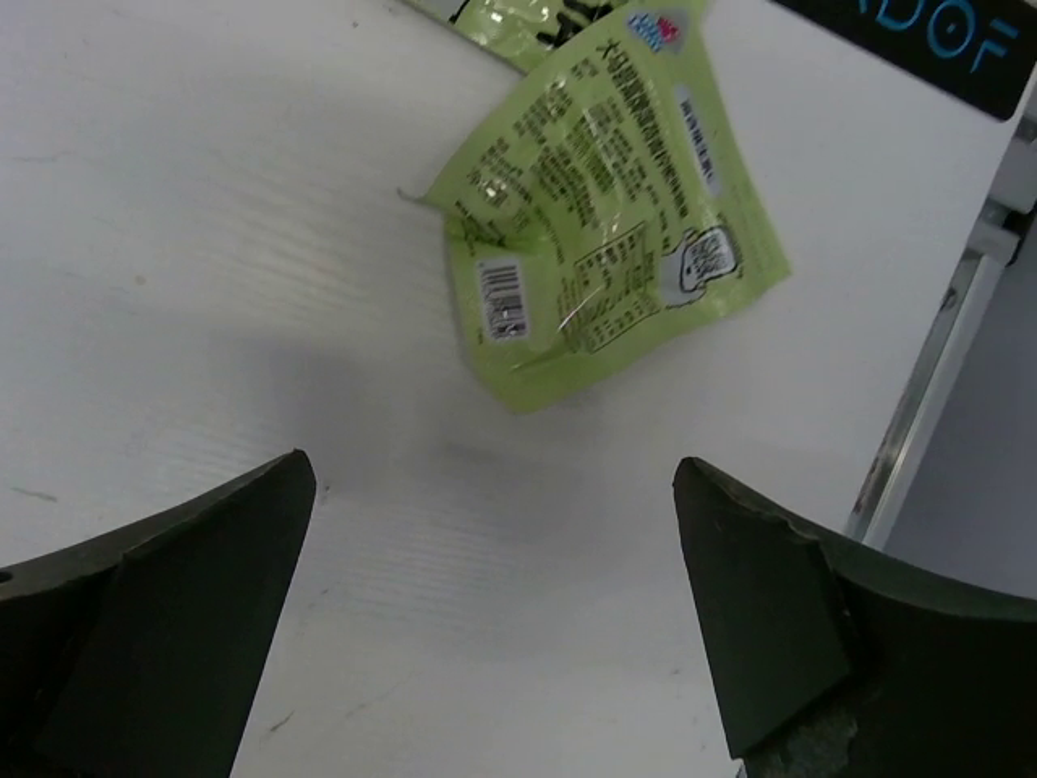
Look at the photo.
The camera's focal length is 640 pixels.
[request] Teleop here, how wide is the green packet located at [610, 230] so I can set the jaws?
[reply] 89mm
